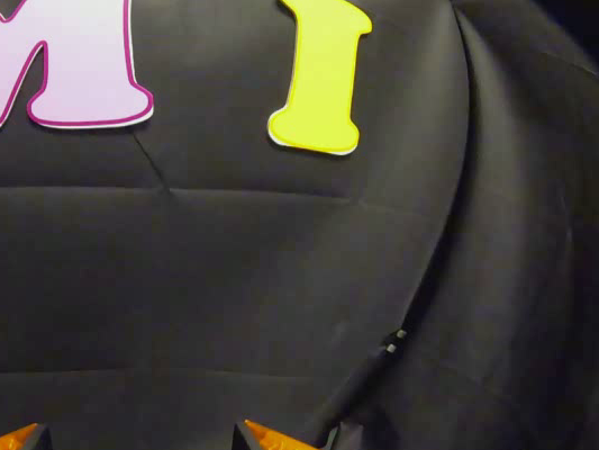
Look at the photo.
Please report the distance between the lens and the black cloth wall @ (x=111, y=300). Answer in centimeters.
Seen from the camera, the black cloth wall @ (x=111, y=300) lies at a depth of 46.0 cm.
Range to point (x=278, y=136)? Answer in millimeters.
Along the camera's viewing axis, point (x=278, y=136) is 524 mm out.
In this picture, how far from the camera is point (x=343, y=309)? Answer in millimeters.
Relative to the camera, point (x=343, y=309) sits at a depth of 688 mm.
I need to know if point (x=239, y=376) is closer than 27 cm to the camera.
No.
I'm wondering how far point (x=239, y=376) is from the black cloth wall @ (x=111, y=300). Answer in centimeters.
The black cloth wall @ (x=111, y=300) and point (x=239, y=376) are 30.1 cm apart.
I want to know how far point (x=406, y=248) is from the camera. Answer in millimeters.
In this image, the depth of point (x=406, y=248) is roughly 718 mm.
